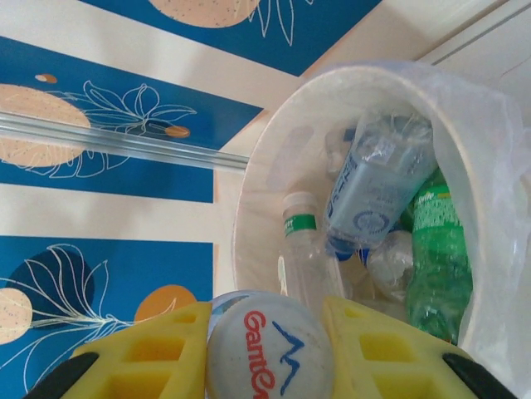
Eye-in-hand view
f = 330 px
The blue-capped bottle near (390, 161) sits 23.0 centimeters from the camera.
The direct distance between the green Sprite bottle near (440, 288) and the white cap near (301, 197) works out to 18.3 centimeters.
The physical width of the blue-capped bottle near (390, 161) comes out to 5.5 centimeters.
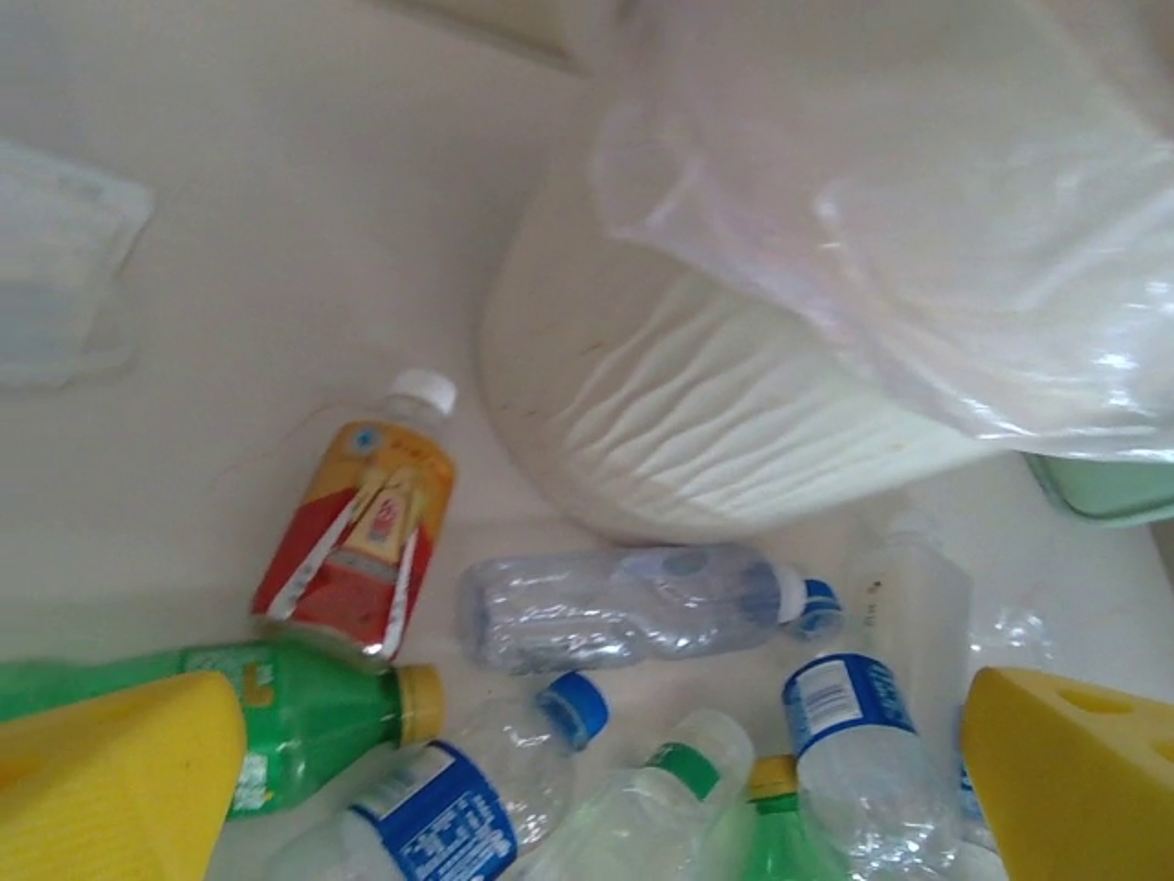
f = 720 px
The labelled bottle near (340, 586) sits 27.1 centimeters from the camera.
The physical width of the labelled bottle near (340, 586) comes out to 5.5 centimeters.
